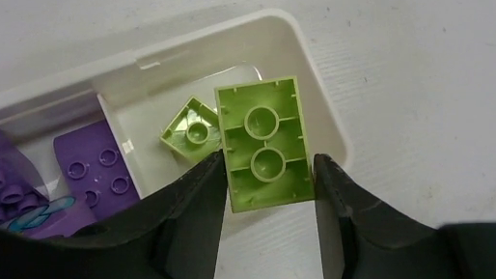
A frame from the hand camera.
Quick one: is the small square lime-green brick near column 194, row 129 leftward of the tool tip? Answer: Yep
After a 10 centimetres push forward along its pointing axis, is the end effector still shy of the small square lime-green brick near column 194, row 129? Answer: Nope
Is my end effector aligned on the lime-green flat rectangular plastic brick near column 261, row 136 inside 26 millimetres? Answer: Yep
